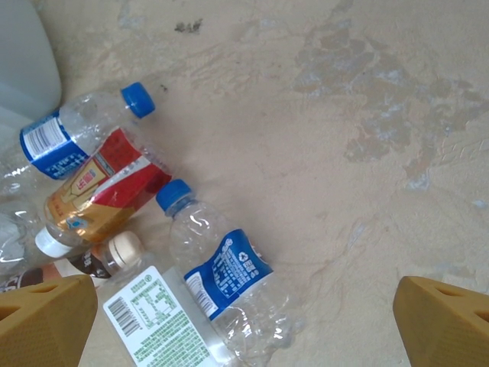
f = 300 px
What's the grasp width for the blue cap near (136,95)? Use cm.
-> 2.1 cm.
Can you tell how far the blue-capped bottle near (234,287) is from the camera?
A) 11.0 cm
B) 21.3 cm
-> B) 21.3 cm
